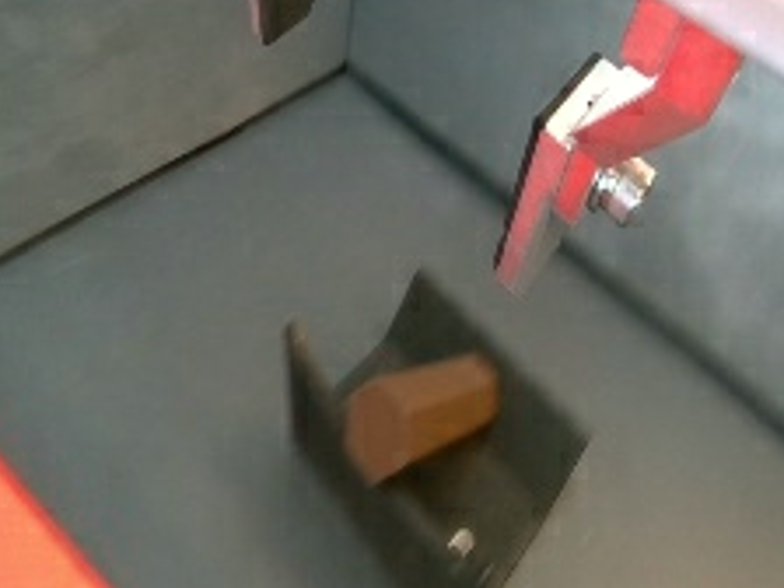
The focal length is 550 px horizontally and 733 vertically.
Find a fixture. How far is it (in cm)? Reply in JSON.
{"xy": [446, 467], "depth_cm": 29.9}
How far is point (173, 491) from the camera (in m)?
0.292
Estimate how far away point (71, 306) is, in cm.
35.9
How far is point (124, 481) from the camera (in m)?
0.294
